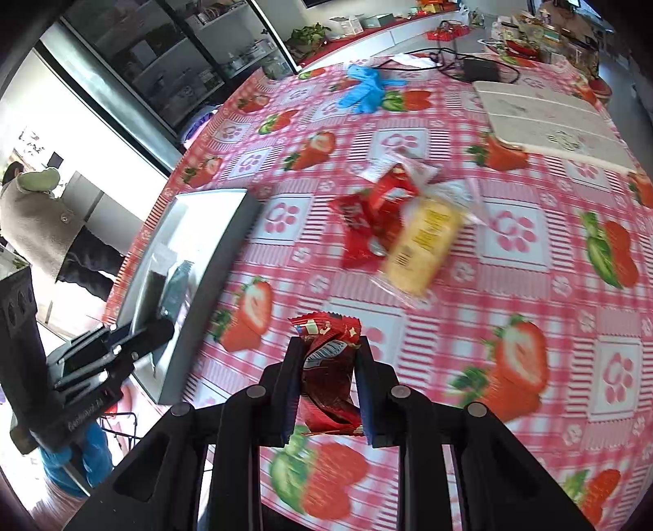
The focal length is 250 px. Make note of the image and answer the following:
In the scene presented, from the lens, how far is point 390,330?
0.635ft

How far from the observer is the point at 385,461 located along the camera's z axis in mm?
151

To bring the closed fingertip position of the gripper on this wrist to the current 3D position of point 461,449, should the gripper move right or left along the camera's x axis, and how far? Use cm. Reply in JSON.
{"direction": "right", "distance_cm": 4.0}

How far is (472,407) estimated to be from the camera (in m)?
0.065

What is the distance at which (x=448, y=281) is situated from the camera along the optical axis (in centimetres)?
18.9

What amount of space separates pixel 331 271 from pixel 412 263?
3.10 inches

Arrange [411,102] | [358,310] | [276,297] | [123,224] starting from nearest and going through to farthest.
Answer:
[358,310] → [276,297] → [411,102] → [123,224]

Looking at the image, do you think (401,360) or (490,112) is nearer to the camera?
(401,360)

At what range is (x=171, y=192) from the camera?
0.398 meters

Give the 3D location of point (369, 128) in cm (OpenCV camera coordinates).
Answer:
(5.7, -21.1, 30.5)

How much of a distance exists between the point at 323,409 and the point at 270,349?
13.9cm

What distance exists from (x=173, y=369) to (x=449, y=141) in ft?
1.376

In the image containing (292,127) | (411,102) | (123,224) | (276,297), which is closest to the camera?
(276,297)

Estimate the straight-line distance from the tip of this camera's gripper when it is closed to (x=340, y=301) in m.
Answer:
0.093

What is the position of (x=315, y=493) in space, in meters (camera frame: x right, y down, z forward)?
(-0.011, 0.178, 0.154)

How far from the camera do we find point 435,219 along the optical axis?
181 millimetres

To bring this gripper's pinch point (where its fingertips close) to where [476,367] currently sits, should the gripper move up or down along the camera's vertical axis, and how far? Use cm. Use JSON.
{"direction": "down", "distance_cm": 2.8}

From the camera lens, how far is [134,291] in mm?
340

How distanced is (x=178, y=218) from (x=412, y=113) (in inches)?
16.82

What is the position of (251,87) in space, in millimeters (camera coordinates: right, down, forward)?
(-204, -503, 495)

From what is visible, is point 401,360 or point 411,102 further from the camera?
point 411,102

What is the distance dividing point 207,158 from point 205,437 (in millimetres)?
533

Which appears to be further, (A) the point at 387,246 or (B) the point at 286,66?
(B) the point at 286,66

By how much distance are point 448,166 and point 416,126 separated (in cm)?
9.1

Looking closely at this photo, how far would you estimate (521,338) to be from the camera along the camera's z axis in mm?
148

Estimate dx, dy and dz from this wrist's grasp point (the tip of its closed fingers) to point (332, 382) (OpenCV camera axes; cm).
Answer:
(0.1, 0.9, -2.4)

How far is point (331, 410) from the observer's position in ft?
0.325
